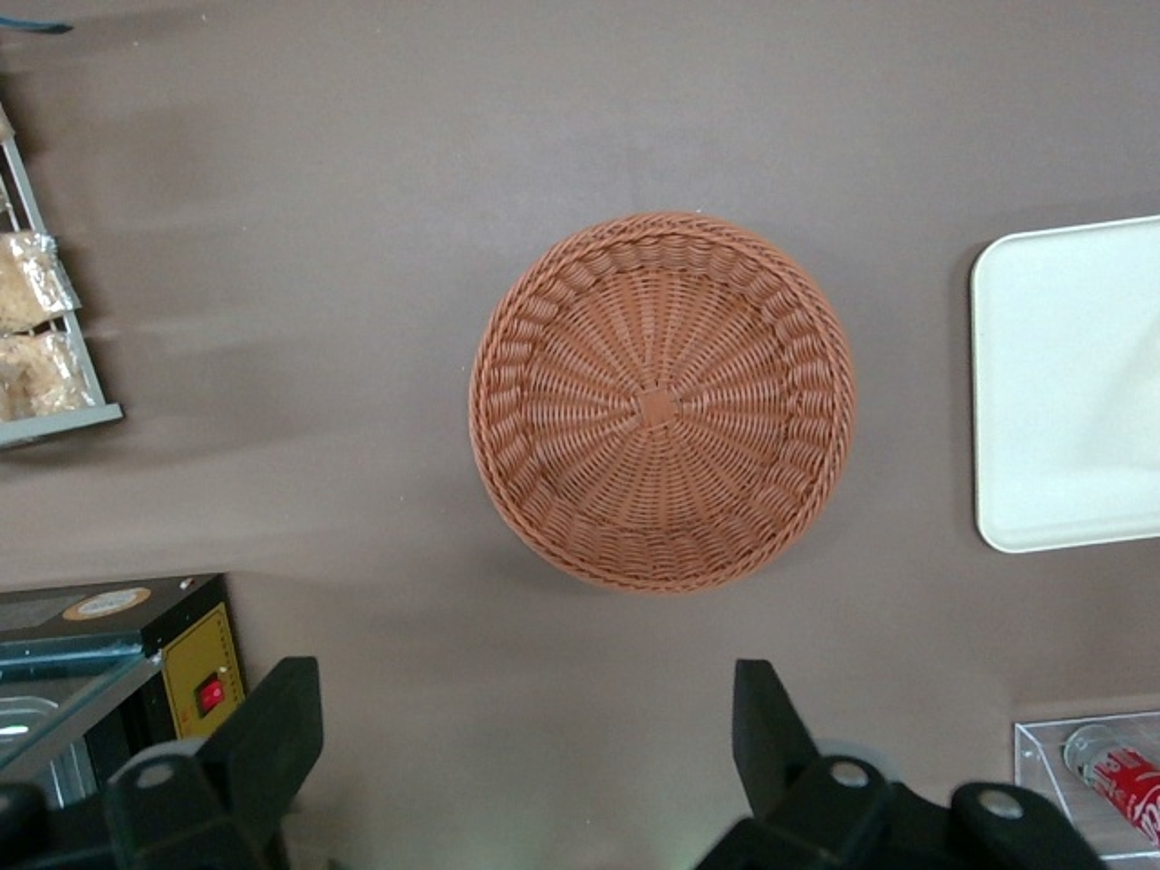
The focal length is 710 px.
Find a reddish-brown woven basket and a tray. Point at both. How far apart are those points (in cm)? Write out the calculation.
Reddish-brown woven basket: pixel (662, 381), depth ~ 57.2 cm
Tray: pixel (1064, 299), depth ~ 56.4 cm
Gap in the image plane ~ 33.2 cm
Depth gap = 57.2 - 56.4 = 0.8 cm
Straight-line distance = sqrt(gap in the image plane**2 + depth gap**2) = sqrt(33.2**2 + 0.8**2) = 33.2 cm
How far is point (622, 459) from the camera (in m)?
0.585
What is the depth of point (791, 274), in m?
0.508
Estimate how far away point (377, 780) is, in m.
0.661
